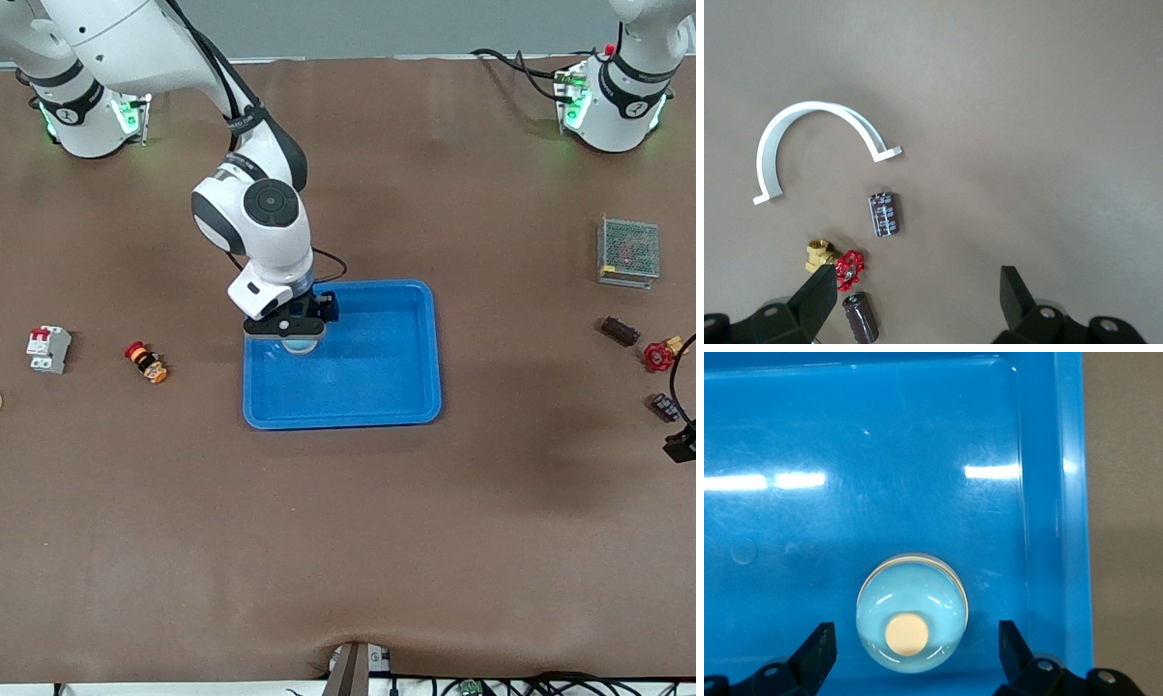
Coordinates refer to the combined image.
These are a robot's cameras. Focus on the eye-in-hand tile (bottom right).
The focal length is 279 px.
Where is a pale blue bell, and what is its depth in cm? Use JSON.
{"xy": [912, 614], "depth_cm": 13.0}
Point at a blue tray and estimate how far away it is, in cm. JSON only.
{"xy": [919, 459], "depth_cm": 16.5}
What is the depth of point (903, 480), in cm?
16.6
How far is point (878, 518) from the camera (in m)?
0.167
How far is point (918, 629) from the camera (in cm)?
12.9
